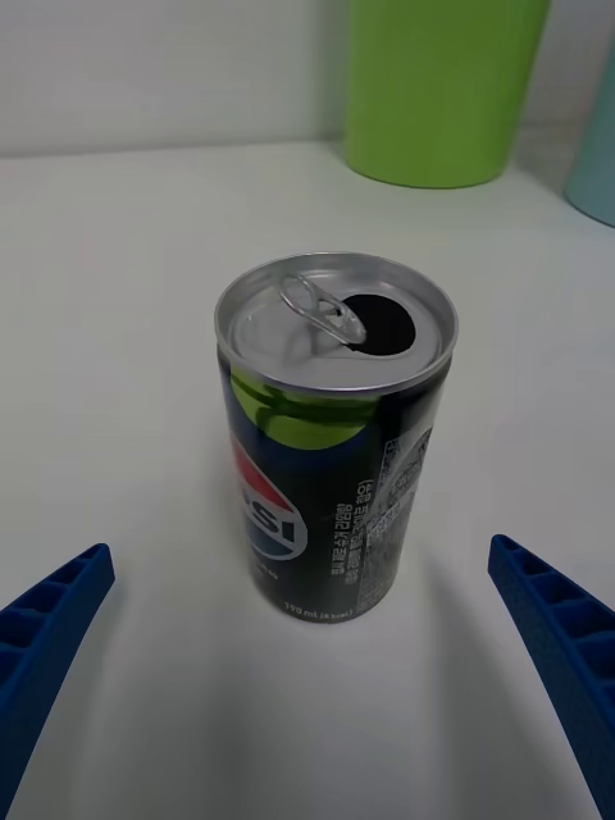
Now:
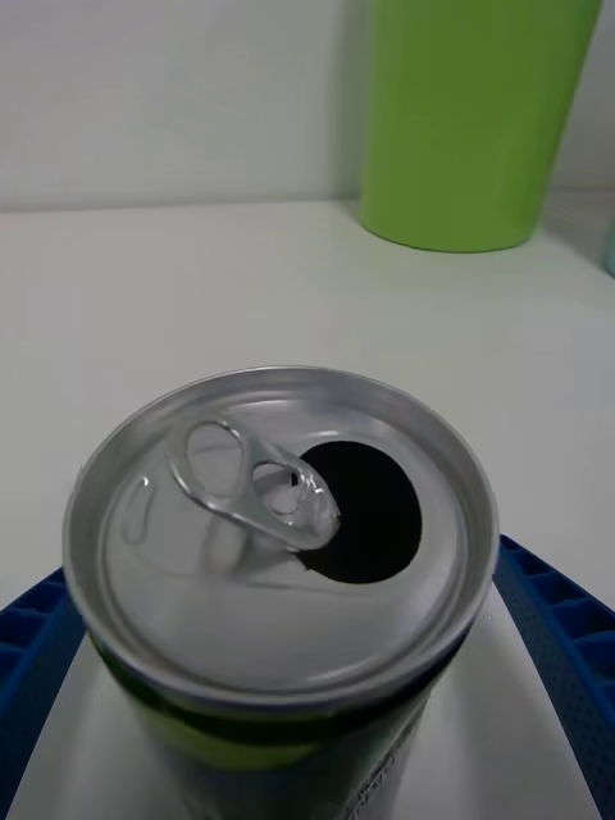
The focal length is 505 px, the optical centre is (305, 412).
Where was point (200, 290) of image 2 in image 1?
[203, 226]
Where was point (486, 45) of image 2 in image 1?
out of view
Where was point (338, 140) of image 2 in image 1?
[321, 81]
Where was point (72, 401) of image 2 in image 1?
[107, 322]
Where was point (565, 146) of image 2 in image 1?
[535, 84]
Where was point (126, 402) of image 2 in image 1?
[154, 321]
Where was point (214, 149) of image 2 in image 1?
[202, 91]
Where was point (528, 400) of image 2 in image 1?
[495, 310]
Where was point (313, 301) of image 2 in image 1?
[307, 234]
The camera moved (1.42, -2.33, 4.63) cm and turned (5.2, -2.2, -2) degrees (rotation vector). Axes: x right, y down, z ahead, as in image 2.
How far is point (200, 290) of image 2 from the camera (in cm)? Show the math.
Same point in image 1: (203, 226)
Lens distortion: small
With the camera's turn undone = (203, 226) rotated by (-5.2, 2.2, 2) degrees = (231, 275)
Disparity in x = 231 - 200 = 31 px
Pixels from centre = 231 - 305 = -74 px
Depth = (focal length * move right - pixels from centre * move ahead) / disparity = (505 * 1.42 - (-74) * 4.63) / 31 = (717.1 - (-342.62)) / 31 = 1059.72 / 31 = 34.2 cm
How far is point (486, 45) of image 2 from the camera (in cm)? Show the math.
Same point in image 1: out of view, so can't triangulate
Depth by eye ~ 30.9 cm
